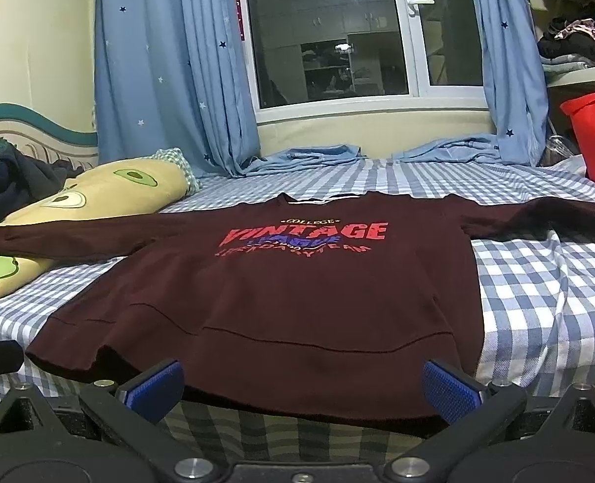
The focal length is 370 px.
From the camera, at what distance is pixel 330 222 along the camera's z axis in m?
0.673

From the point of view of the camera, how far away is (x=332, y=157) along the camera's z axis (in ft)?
5.415

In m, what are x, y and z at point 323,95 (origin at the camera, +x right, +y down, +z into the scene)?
(0.129, -0.761, 1.814)

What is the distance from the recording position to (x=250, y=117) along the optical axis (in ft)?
5.522

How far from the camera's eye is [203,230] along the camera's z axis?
2.329ft

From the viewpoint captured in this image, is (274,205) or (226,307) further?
(274,205)

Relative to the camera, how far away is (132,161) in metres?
1.178

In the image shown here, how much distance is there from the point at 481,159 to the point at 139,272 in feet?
4.278

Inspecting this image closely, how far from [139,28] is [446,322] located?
2.108m

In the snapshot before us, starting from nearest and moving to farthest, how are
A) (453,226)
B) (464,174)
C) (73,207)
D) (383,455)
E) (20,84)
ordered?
(383,455) → (453,226) → (73,207) → (464,174) → (20,84)

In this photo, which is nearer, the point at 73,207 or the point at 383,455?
the point at 383,455

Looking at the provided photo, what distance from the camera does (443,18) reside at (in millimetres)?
1530

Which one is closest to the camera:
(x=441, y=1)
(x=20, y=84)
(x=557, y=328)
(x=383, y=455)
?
(x=557, y=328)

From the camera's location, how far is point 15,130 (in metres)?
1.285

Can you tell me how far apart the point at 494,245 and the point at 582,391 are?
0.439 meters

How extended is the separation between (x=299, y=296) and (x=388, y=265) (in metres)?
0.112

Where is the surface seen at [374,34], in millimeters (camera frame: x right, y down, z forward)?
(388, -1079, 1671)

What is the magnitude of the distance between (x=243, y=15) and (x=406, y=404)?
1991 mm

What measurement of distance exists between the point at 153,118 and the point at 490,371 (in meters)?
1.976

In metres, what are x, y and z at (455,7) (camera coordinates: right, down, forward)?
(0.790, -1.227, 1.494)

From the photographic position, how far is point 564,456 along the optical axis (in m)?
0.046

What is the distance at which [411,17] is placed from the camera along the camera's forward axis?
155.6 centimetres

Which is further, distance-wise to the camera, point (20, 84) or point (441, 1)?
point (441, 1)
